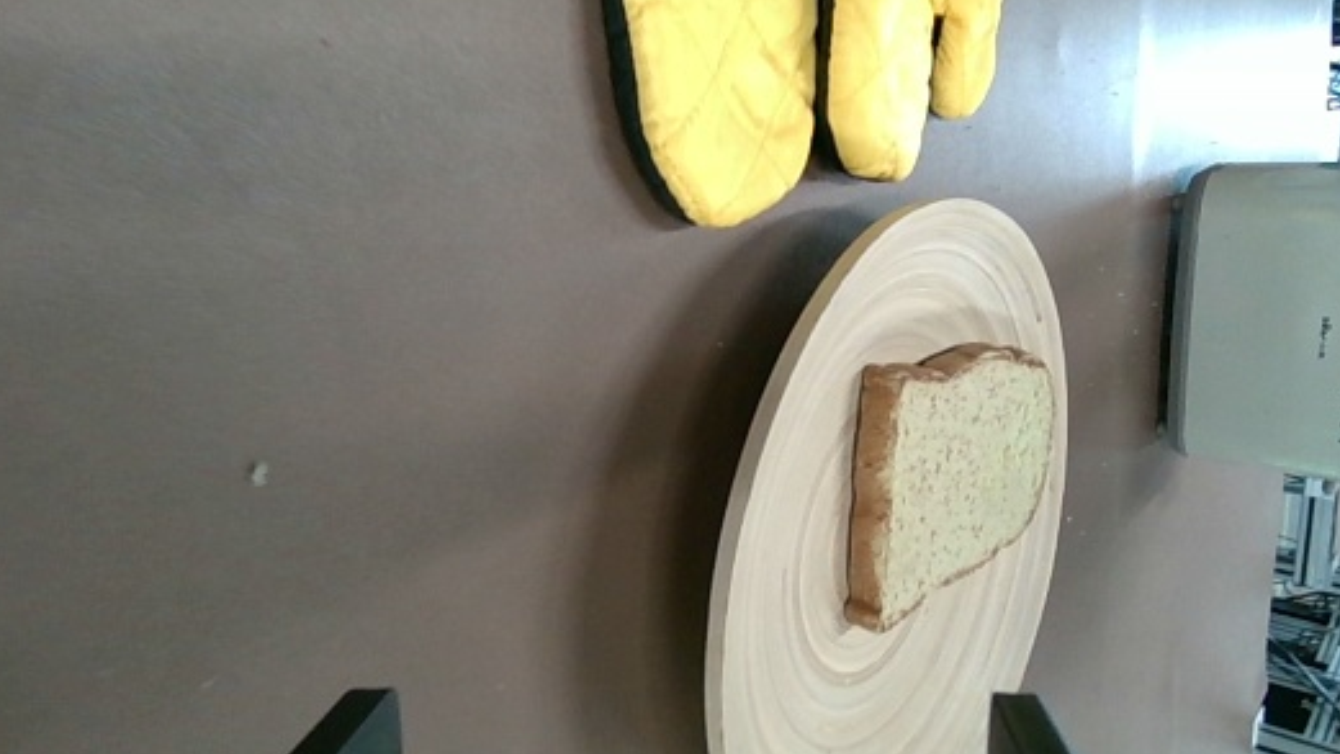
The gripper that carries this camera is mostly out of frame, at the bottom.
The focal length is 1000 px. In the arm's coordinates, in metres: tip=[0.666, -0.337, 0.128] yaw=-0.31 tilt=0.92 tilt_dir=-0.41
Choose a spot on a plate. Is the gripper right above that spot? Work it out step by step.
Plate: pixel (847, 734)
Spot straight below the gripper: (289, 580)
Offset right in the image ≈ 0.229 m
Offset up in the image ≈ -0.142 m
Image right, in the arm's axes = (cos(yaw), sin(yaw)) = (cos(-0.31), sin(-0.31)) = (0.952, -0.305)
Image up, in the arm's axes = (-sin(yaw), cos(yaw)) = (0.305, 0.952)
Move = offset right · image right + offset up · image up = 0.229 · (0.952, -0.305) + (-0.142) · (0.305, 0.952) = (0.175, -0.205) m
New position = tip + move = (0.666, -0.337) + (0.175, -0.205) = (0.841, -0.542) m
Distance to move = √(0.175² + (-0.205)²) = 0.270 m
Lined up (within 0.02 m)? 0.270 ≥ 0.02, so no
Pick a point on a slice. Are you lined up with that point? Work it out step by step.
Slice: pixel (950, 459)
Spot straight below the gripper: (289, 580)
Offset right in the image ≈ 0.284 m
Offset up in the image ≈ -0.027 m (measured parallel to the ground, though from here the point appears above the landing spot)
Image right, in the arm's axes = (cos(yaw), sin(yaw)) = (cos(-0.31), sin(-0.31)) = (0.952, -0.305)
Image up, in the arm's axes = (-sin(yaw), cos(yaw)) = (0.305, 0.952)
Move = offset right · image right + offset up · image up = 0.284 · (0.952, -0.305) + (-0.027) · (0.305, 0.952) = (0.262, -0.112) m
New position = tip + move = (0.666, -0.337) + (0.262, -0.112) = (0.928, -0.449) m
Distance to move = √(0.262² + (-0.112)²) = 0.285 m
Lined up (within 0.02 m)? 0.285 ≥ 0.02, so no
